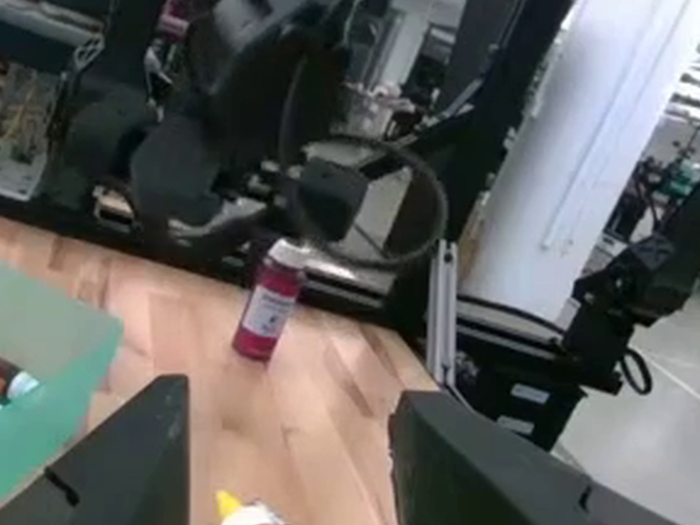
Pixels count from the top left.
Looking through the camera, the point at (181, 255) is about 0.645 m away.
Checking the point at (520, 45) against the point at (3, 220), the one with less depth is the point at (3, 220).
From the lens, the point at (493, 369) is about 0.820 m away.
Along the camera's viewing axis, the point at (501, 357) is 0.816 m out.
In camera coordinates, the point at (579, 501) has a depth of 0.075 m.
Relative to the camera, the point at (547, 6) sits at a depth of 0.727 m.
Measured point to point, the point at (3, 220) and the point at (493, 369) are 0.492 m apart.
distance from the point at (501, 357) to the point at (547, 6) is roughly 0.332 m
